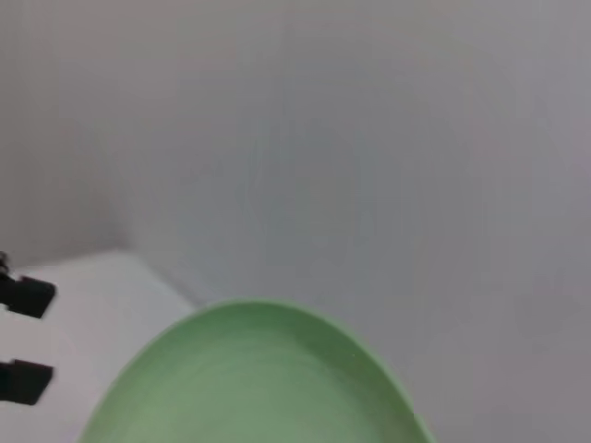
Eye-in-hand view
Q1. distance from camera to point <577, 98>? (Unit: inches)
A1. Point <577, 98> sits about 13.3 in away.

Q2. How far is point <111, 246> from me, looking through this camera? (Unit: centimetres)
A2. I'd say 86.6 cm.

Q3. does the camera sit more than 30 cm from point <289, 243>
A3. yes

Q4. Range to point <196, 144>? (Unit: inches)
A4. Looks like 25.1 in.

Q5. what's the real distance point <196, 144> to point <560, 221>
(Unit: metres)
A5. They're about 0.406 m apart.

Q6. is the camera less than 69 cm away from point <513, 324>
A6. yes

